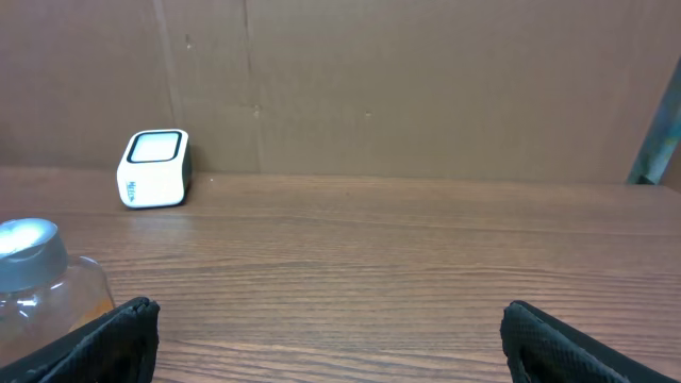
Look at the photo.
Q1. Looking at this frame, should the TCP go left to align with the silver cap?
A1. Yes.

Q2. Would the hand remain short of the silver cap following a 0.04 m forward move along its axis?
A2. Yes.

